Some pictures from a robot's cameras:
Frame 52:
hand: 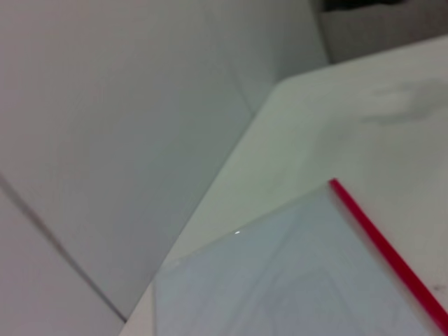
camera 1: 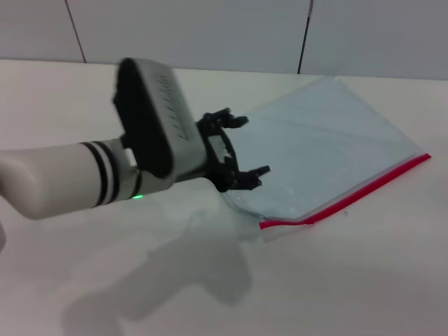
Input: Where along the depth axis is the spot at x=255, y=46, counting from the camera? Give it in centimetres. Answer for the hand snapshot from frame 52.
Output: 72.6 cm
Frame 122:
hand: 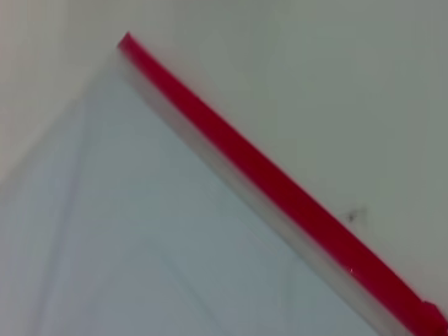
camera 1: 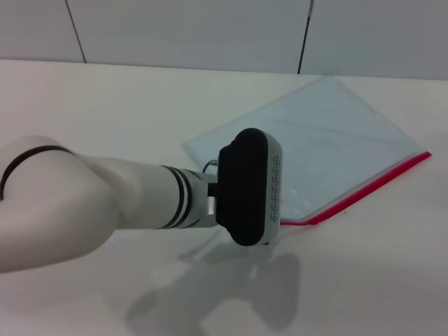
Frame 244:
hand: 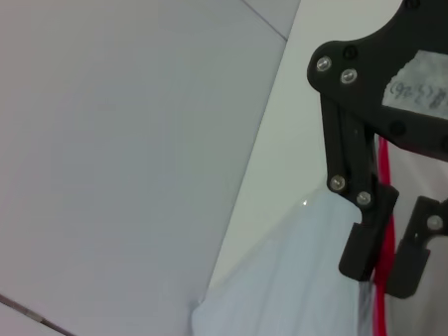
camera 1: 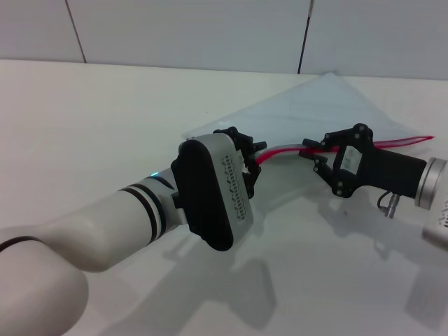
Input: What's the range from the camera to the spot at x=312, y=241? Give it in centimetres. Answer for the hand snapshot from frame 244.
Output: 41.3 cm
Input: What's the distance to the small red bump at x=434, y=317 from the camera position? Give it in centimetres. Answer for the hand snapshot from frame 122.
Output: 24.7 cm
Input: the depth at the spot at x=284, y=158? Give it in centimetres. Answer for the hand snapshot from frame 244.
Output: 52.7 cm
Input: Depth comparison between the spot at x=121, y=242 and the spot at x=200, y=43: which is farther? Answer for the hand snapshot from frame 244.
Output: the spot at x=200, y=43
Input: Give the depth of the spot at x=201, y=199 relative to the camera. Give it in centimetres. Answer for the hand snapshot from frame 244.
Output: 52.9 cm
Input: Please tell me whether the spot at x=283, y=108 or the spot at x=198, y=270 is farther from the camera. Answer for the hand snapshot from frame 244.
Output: the spot at x=283, y=108
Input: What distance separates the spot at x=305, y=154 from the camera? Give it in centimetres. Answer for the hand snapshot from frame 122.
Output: 30.9 cm
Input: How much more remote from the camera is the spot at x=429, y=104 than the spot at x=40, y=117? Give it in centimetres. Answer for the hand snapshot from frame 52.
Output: 12.5 cm
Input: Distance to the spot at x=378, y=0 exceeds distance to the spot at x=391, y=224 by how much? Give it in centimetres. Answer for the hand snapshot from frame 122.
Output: 5.0 cm
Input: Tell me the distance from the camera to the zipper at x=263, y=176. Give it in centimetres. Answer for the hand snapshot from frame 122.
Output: 31.1 cm
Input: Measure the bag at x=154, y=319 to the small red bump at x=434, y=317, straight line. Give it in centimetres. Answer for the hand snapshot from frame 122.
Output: 11.9 cm
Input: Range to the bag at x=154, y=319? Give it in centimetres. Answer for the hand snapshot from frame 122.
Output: 31.3 cm
